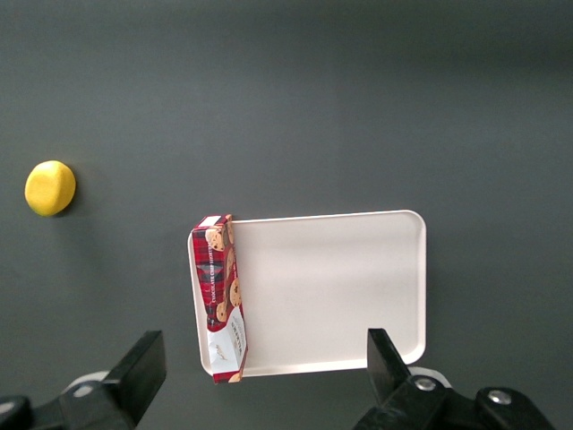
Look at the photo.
Prompt: What's the spatial distance between the yellow fruit at x=49, y=188 and the surface at x=352, y=73? Tell me briefly.
Response: Just about 46.2 cm.

Prompt: How far away does the surface at x=175, y=305 sit from the point where this was shot? Tell me briefly.
Response: I'd say 54.9 cm.

Prompt: How far does the camera sit from the surface at x=106, y=98? Tell me briefly.
Response: 50.0 cm, roughly.

